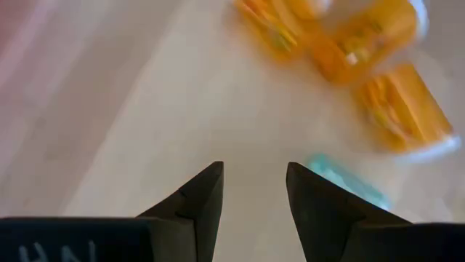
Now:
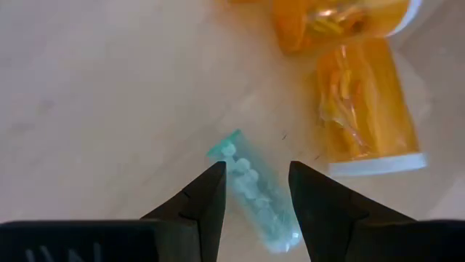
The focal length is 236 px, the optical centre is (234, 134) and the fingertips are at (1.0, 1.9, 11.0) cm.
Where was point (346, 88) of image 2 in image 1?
[383, 95]
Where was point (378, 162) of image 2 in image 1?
[425, 147]
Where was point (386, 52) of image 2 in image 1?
[410, 64]
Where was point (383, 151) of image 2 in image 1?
[427, 139]
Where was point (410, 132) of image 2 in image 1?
[442, 119]
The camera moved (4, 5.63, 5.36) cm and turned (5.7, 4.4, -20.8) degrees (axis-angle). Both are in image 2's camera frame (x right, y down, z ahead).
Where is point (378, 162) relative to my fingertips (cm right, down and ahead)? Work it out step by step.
Same point in image 1: (425, 147)
Lens distortion: small
Without the rotation = (425, 147) rotated by (-5.7, -4.4, 20.8) degrees = (381, 231)
Parallax in y = 231 - 162 = 69 px
Pixels from centre = 231 - 134 = 97 px
Depth = (focal length * move down - pixels from centre * move ahead) / parallax = (236 * 5.63 - 97 * 5.36) / 69 = (1328.68 - 519.92) / 69 = 808.76 / 69 = 11.7 cm
Right of the camera = (x - centre x) * depth / focal length = (378 - 234) * 11.7 / 236 = 7.1 cm
Down from the camera = (y - centre y) * depth / focal length = (162 - 134) * 11.7 / 236 = 1.4 cm
Offset = (right, down, depth) - fingertips = (7.1, 1.4, 11.7) - (1.0, 1.9, 11.0) = (6.1, -0.5, 0.7) cm
Between the fingers? no
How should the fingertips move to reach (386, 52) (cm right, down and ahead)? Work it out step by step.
Same point in image 1: (410, 64)
Lens distortion: small
Without the rotation = (410, 64) rotated by (-5.7, -4.4, 20.8) degrees = (390, 150)
Parallax in y = 150 - 52 = 98 px
Pixels from centre = 150 - 134 = 16 px
Depth = (focal length * move down - pixels from centre * move ahead) / parallax = (236 * 5.63 - 16 * 5.36) / 98 = (1328.68 - 85.76) / 98 = 1242.92 / 98 = 12.7 cm
Right of the camera = (x - centre x) * depth / focal length = (386 - 234) * 12.7 / 236 = 8.2 cm
Down from the camera = (y - centre y) * depth / focal length = (52 - 134) * 12.7 / 236 = -4.4 cm
Offset = (right, down, depth) - fingertips = (8.2, -4.4, 12.7) - (1.0, 1.9, 11.0) = (7.2, -6.3, 1.7) cm
Between the fingers? no
